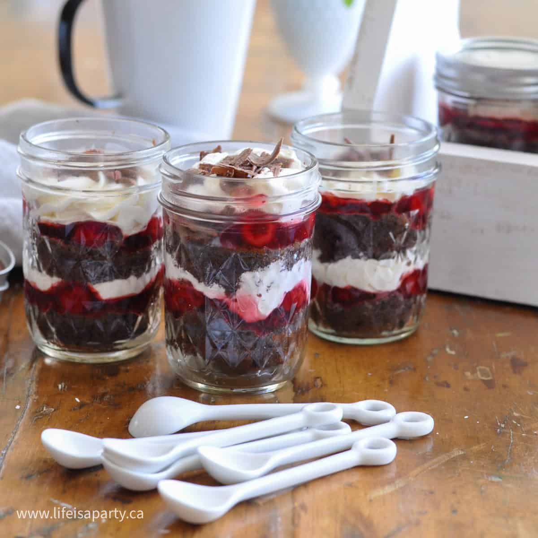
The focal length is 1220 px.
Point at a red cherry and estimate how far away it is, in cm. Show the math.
Location: (94, 233)
Edges: (71, 233), (121, 234)
Size in the image = √((121 − 71)² + (234 − 233)²) = 50 px
True size ≈ 2.3 cm
Distance = focal length × true size / size in the image = 1220 × 2.3 / 50 = 56.1 cm
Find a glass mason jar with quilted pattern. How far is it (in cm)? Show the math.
Location: (236, 262)
Edges: (234, 391), (241, 141)
Size in the image = √((241 − 234)² + (391 − 141)²) = 250 px
True size ≈ 11.1 cm
Distance = focal length × true size / size in the image = 1220 × 11.1 / 250 = 54.2 cm
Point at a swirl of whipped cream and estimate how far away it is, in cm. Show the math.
Location: (94, 199)
Edges: (23, 196), (157, 201)
Size in the image = √((157 − 23)² + (201 − 196)²) = 134 px
True size ≈ 6.1 cm
Distance = focal length × true size / size in the image = 1220 × 6.1 / 134 = 55.5 cm
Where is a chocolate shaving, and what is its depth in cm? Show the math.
Location: (231, 171)
Edges: (210, 169), (253, 174)
Size in the image = √((253 − 210)² + (174 − 169)²) = 43 px
True size ≈ 1.8 cm
Distance = focal length × true size / size in the image = 1220 × 1.8 / 43 = 51.1 cm
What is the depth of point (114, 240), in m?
0.564
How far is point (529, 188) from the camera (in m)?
0.647
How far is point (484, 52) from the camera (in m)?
0.695
